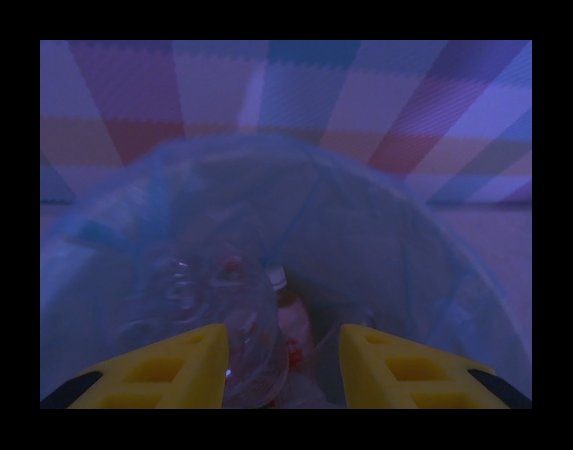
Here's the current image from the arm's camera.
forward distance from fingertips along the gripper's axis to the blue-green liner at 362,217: 12.6 cm
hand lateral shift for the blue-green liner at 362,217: 5.7 cm to the right
